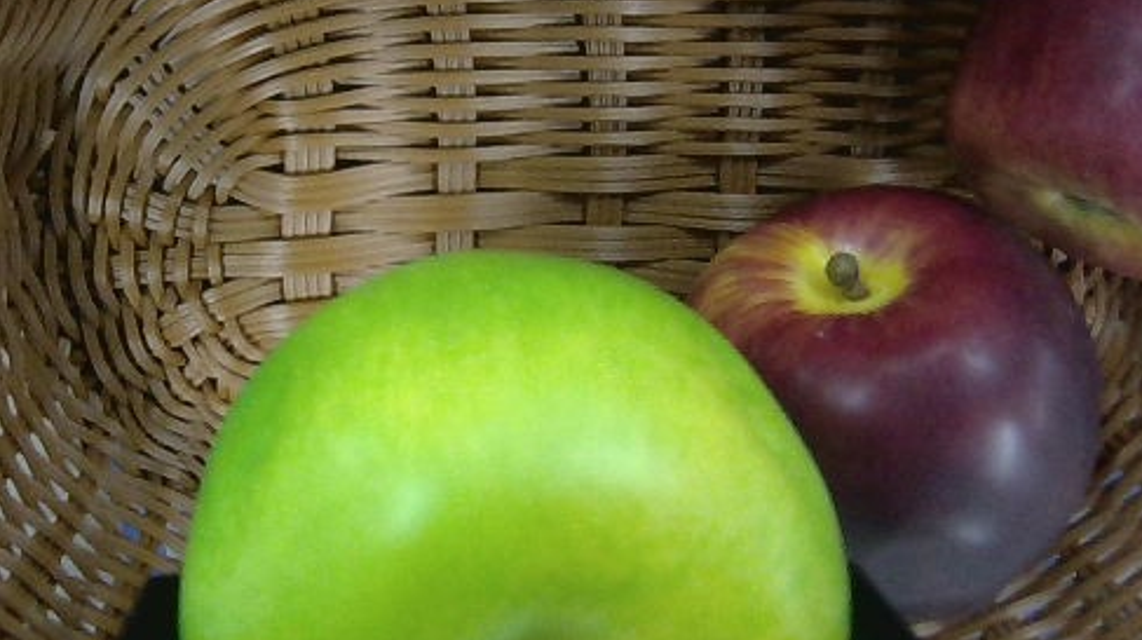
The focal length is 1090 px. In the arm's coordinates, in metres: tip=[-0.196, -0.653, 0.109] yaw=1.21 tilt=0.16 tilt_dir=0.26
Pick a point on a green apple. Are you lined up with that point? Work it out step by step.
Green apple: pixel (514, 528)
Where the gripper would land: (496, 606)
Gap right in the image ≈ -0.002 m
Gap up in the image ≈ 0.027 m
Image right, in the arm's axes = (cos(yaw), sin(yaw)) = (cos(1.21), sin(1.21)) = (0.353, 0.936)
Image up, in the arm's axes = (-sin(yaw), cos(yaw)) = (-0.936, 0.353)
Move = gap right * image right + gap up * image up = -0.002 * (0.353, 0.936) + 0.027 * (-0.936, 0.353) = (-0.026, 0.008) m
Goal = tip + move = (-0.196, -0.653) + (-0.026, 0.008) = (-0.222, -0.645) m
Distance to move = sqrt((-0.026)^2 + 0.008^2) = 0.027 m
Lined up (within 0.02 m)? 0.027 >= 0.02, so no
